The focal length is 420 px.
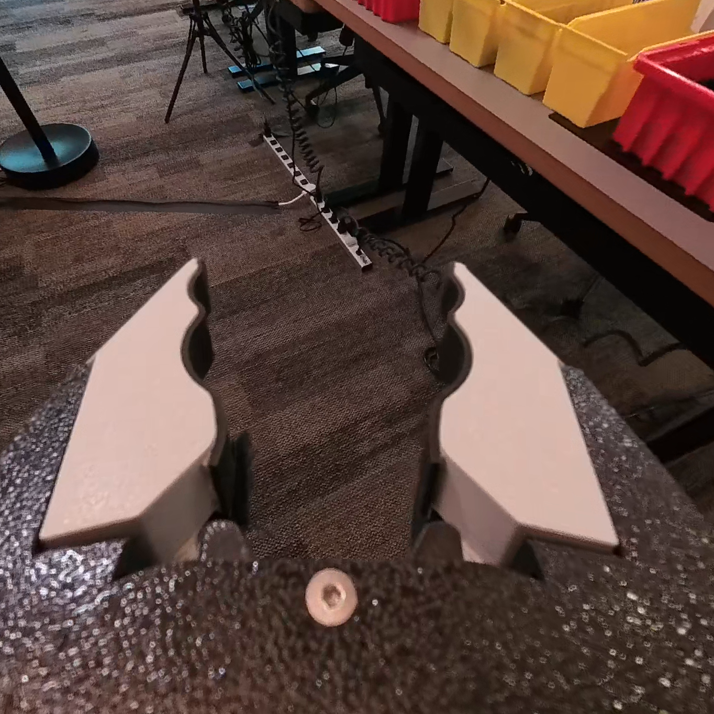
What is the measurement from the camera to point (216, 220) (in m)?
1.519

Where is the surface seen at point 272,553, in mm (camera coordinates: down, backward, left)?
(433, -1002, 196)

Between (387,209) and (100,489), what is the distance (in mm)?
1660

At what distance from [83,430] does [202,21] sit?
2.253 metres

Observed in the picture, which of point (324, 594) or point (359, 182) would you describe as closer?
point (324, 594)

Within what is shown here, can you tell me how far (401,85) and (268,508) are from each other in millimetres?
985

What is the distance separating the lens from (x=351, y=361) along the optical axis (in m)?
1.257

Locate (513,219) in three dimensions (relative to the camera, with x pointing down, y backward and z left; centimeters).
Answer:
(-50.0, -149.9, -55.2)

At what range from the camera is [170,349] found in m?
0.090

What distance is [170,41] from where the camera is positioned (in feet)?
7.466

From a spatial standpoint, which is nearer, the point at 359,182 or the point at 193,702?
the point at 193,702

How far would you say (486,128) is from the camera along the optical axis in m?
0.610

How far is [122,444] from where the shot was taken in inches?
2.82

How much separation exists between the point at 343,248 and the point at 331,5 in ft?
2.496

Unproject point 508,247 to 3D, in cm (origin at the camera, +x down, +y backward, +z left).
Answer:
(-40.6, -152.7, -54.0)

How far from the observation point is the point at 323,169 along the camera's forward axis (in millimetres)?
1717

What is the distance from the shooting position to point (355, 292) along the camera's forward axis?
1.384 metres

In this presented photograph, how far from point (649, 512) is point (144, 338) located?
0.099 m

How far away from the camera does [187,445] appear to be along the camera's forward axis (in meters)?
0.072

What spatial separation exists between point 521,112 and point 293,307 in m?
0.895
